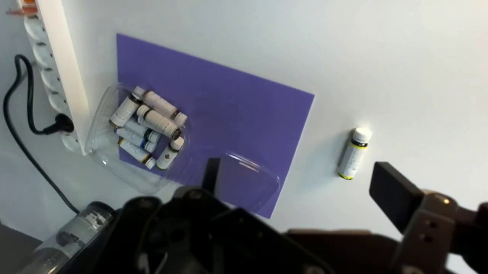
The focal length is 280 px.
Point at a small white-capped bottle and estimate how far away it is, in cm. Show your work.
Pixel: (352, 158)
Edges: (342, 177), (363, 128)
Apparent size = sqrt((363 - 342)^2 + (177 - 128)^2) = 53 px
True size ≈ 8.1 cm
Distance = focal length * true size / apparent size = 280 * 8.1 / 53 = 42.8 cm
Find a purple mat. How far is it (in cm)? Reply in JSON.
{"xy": [232, 98], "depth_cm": 44.2}
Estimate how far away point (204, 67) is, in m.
0.43
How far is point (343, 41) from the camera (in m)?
0.36
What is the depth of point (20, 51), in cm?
52.6
